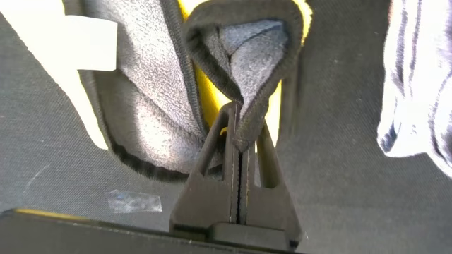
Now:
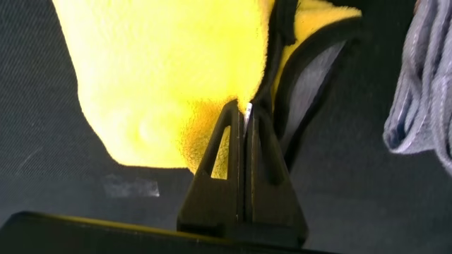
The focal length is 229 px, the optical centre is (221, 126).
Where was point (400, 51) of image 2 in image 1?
[381, 59]
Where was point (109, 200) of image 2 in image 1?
[113, 216]
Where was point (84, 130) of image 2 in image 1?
[90, 145]
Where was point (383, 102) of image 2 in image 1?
[372, 107]
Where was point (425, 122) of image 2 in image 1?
[413, 123]
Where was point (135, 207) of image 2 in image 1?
[139, 224]
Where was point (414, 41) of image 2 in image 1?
[391, 48]
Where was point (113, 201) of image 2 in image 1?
[116, 218]
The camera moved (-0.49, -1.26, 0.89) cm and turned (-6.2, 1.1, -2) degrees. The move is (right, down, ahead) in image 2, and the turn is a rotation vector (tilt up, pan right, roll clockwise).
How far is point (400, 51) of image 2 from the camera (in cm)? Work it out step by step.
In image 1: (381, 59)
Lens distortion: small
With the camera's turn undone = (381, 59) rotated by (6.2, -1.1, 2) degrees = (383, 38)
Shift in x = 383 - 400 = -17 px
Pixels from centre = 383 - 221 = 162 px
Depth = (focal length × move right - pixels from centre × move ahead) / shift = (229 × (-0.49) - 162 × 0.89) / (-17) = (-112.21 - 144.18) / (-17) = -256.39 / (-17) = 15.1 cm
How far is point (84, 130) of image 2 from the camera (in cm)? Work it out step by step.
In image 1: (90, 145)
Lens distortion: small
With the camera's turn undone = (90, 145) rotated by (6.2, -1.1, 2) degrees = (84, 116)
Shift in y = 116 - 130 = -14 px
Pixels from centre = 116 - 126 = -10 px
Depth = (focal length × move down - pixels from centre × move ahead) / shift = (229 × (-1.26) - (-10) × 0.89) / (-14) = (-288.54 - (-8.9)) / (-14) = -279.64 / (-14) = 20.0 cm
